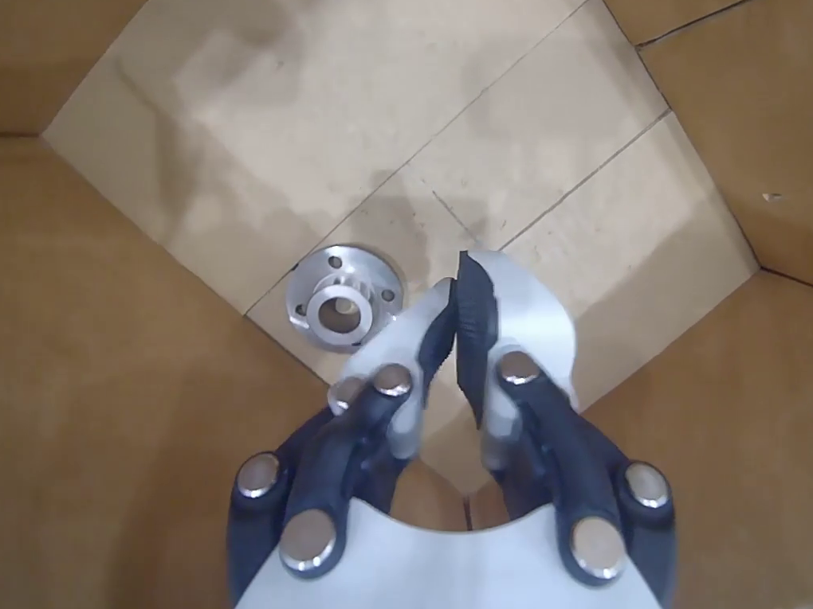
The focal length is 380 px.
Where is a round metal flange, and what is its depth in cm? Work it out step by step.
Position in the image: (343, 294)
Edges: (302, 334), (379, 257)
Size in the image = √((379 - 302)² + (334 - 257)²) = 109 px
Physical size ≈ 5.6 cm
Distance = focal length × physical size / size in the image = 380 × 5.6 / 109 = 19.5 cm
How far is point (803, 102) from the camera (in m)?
0.122
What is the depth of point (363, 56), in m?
0.156
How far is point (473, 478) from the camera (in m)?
0.238
